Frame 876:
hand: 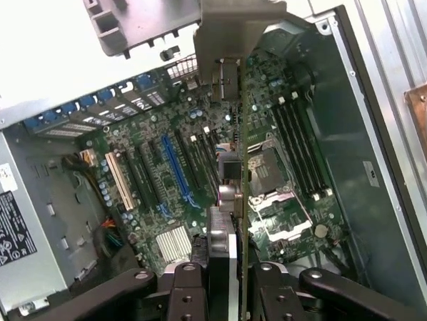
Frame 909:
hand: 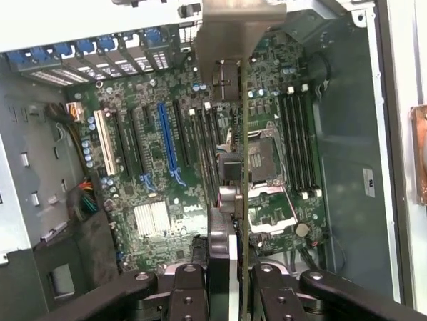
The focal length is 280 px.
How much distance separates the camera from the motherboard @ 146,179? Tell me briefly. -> Maybe 14.8 inches.
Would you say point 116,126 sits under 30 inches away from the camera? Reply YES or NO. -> YES
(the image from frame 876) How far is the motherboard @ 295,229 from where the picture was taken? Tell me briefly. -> Approximately 14.6 inches.
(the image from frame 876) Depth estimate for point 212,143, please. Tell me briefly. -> About 16.1 inches from the camera.
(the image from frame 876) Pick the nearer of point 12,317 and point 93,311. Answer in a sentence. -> Point 93,311 is closer.
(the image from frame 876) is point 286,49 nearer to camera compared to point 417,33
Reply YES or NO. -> YES
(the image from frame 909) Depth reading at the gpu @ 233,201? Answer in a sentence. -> The gpu @ 233,201 sits about 5.2 inches away.
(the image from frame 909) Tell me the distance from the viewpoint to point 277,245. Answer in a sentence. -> It's roughly 16.4 inches from the lens.
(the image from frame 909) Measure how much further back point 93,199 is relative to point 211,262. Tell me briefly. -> Just about 9.9 inches.
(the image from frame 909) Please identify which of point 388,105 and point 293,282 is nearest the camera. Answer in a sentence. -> That would be point 293,282.
